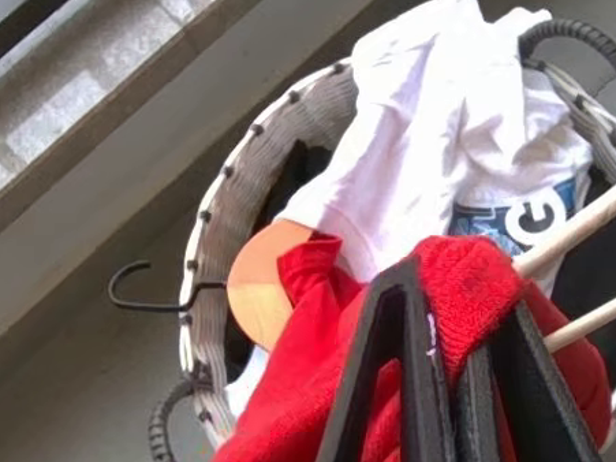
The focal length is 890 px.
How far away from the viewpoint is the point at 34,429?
3.327ft

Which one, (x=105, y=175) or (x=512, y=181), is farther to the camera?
(x=105, y=175)

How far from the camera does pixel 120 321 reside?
41.07 inches

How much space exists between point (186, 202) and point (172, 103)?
18.5 centimetres

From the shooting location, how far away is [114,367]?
1.02m

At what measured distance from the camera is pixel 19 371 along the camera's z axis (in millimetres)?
1040

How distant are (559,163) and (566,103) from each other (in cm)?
4.7

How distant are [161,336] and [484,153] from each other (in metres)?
0.51

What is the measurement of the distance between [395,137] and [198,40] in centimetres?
25.7

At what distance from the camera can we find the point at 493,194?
2.193 feet

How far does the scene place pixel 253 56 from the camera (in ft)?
3.10

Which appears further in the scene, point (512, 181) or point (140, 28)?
point (140, 28)

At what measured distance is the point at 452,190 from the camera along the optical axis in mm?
655

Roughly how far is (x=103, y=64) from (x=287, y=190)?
21.8 cm

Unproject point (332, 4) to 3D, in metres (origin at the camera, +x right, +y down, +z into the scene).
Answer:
(0.029, -0.243, 0.989)

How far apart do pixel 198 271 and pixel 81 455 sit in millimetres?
421

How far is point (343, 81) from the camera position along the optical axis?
710mm

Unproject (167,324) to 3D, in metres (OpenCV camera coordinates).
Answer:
(-0.162, 0.109, 1.033)

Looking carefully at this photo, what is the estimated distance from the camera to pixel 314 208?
669 mm

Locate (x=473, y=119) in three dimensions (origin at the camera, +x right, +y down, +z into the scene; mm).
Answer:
(123, -82, 662)
